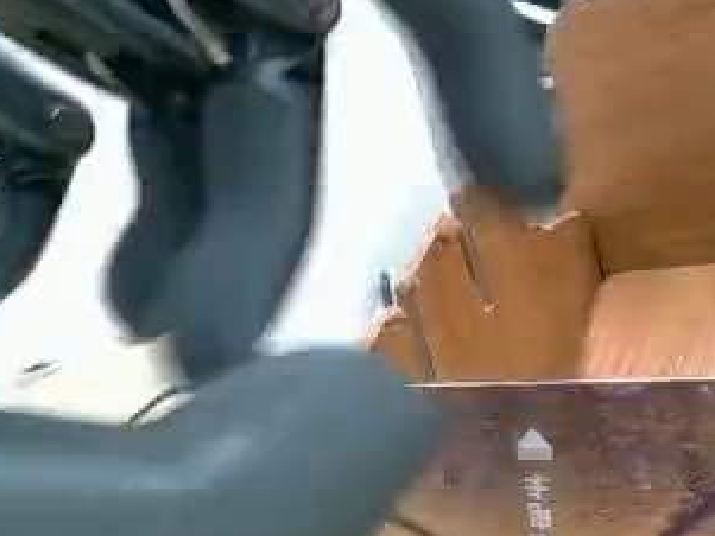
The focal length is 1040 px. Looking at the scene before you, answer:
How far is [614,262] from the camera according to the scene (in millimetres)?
212

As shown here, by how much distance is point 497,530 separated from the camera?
0.103 m

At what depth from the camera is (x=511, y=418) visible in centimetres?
10.1

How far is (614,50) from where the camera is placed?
196mm

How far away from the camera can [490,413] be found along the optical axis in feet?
0.338

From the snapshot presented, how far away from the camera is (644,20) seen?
191 mm
